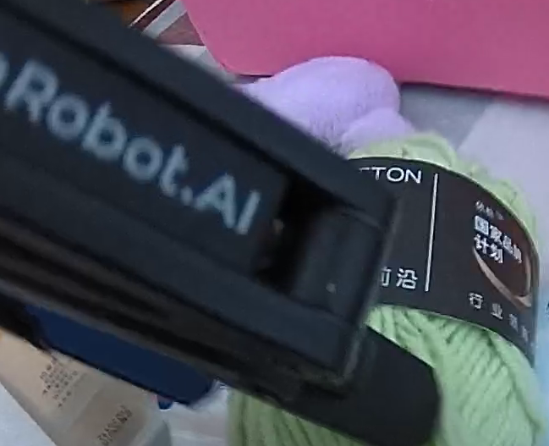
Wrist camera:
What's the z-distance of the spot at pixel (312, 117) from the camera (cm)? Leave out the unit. 24.3
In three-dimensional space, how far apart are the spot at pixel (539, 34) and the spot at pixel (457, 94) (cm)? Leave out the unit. 6.4
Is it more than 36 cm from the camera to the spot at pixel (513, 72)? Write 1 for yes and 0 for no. 0
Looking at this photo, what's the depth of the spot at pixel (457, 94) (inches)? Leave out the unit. 11.4
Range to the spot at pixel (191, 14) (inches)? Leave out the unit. 12.8
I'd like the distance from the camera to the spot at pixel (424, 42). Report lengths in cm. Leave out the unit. 26.5
